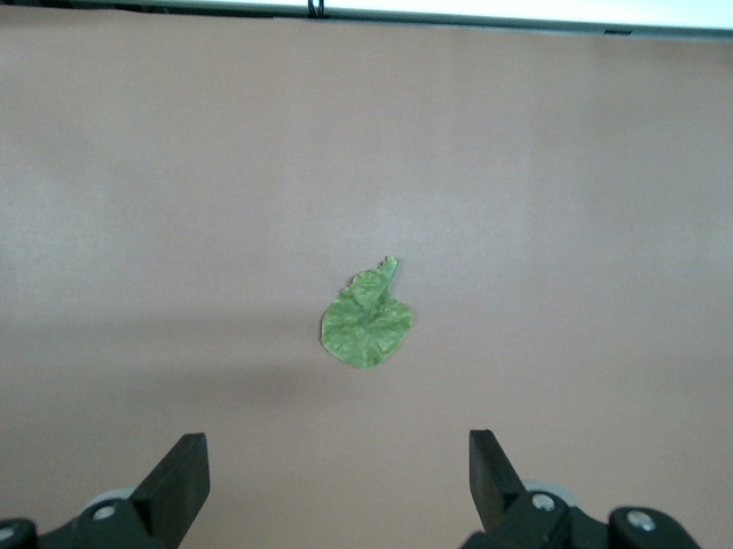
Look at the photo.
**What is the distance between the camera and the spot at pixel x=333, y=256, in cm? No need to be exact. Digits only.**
56

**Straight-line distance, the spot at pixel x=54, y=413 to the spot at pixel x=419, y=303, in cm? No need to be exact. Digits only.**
48

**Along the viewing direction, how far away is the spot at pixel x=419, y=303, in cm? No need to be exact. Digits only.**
57

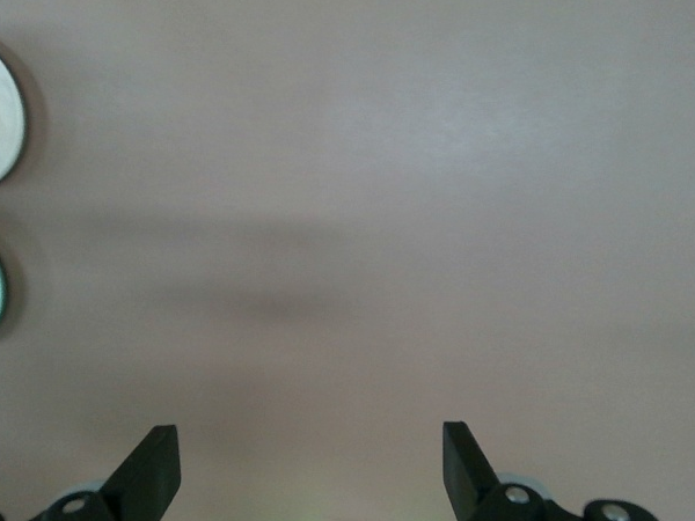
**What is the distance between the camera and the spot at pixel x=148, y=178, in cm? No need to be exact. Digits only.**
56

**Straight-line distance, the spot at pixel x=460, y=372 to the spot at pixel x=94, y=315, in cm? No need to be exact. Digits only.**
50

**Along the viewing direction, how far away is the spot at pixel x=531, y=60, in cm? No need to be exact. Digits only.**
50

